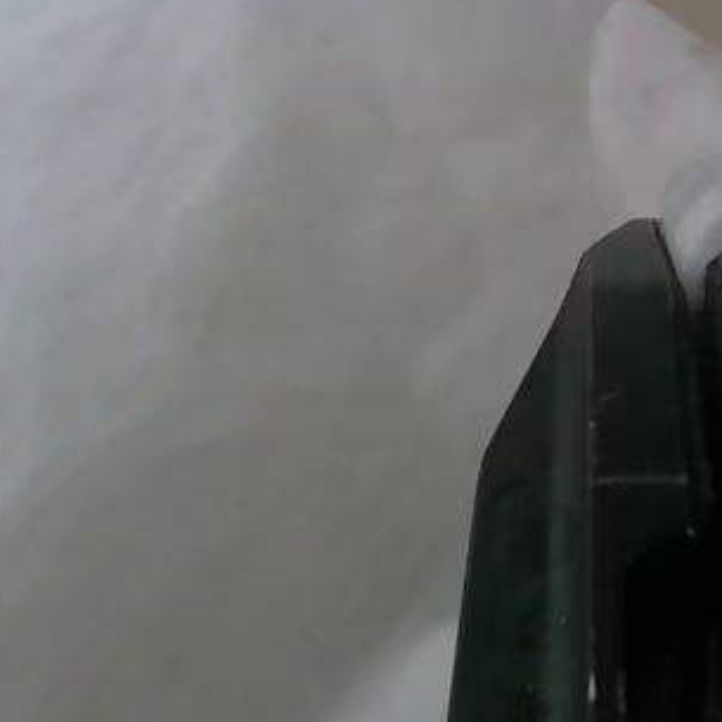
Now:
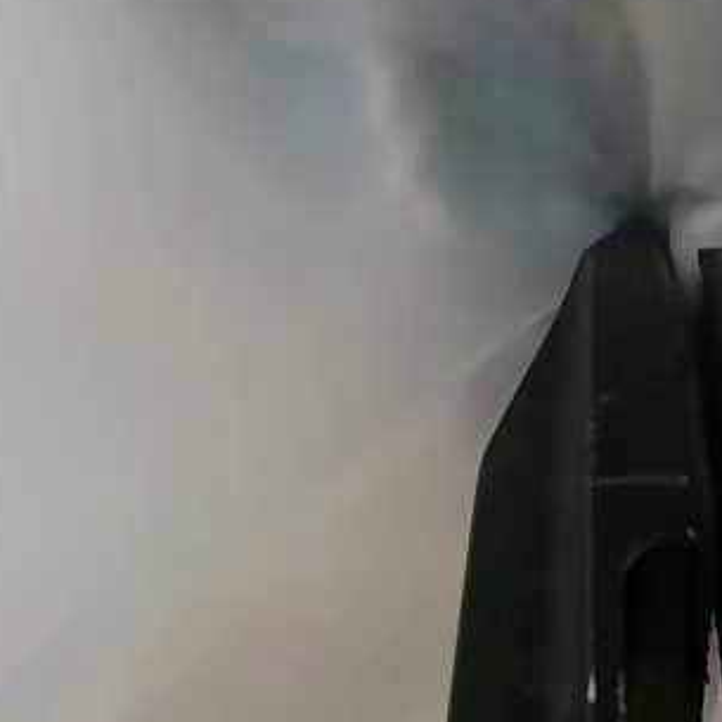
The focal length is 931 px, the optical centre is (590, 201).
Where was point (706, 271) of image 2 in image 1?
on the gripper
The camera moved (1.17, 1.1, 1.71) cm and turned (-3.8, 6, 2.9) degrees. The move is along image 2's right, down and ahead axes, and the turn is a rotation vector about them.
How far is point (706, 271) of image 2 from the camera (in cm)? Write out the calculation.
Match in image 1: it moves with the camera, so can't triangulate
Depth by eye: about 7.9 cm
